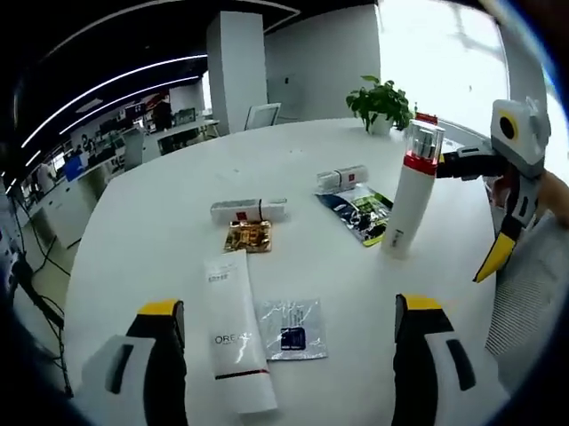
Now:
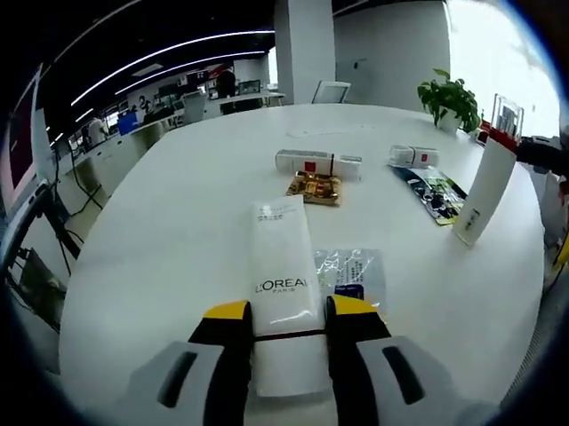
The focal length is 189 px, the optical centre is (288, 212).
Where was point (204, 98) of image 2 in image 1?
[143, 135]
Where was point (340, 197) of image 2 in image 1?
[271, 242]
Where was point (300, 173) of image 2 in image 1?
[234, 223]
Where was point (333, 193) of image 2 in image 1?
[265, 238]
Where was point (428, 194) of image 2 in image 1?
[356, 217]
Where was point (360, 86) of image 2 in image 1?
[292, 100]
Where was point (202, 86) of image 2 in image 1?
[140, 120]
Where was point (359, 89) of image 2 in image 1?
[291, 103]
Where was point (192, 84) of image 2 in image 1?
[130, 119]
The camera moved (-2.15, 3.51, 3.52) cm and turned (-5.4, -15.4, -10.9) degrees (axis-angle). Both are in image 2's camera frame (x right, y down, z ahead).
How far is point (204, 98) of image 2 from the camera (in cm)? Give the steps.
Same point in image 1: (143, 135)
Lens distortion: too large to triangulate
Estimated depth ≈ 146.2 cm
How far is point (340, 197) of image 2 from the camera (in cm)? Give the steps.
Same point in image 1: (271, 242)
Lens distortion: small
Corrected for the turn = (271, 242) rotated by (5.4, 15.4, 10.9) degrees = (318, 225)
Shift in y = 225 - 197 = 28 px
Pixels from centre = 225 - 212 = 13 px
Depth = (focal length × move down - pixels from centre × move ahead) / shift = (189 × 3.51 - 13 × 3.52) / 28 = (663.39 - 45.76) / 28 = 617.63 / 28 = 22.1 cm
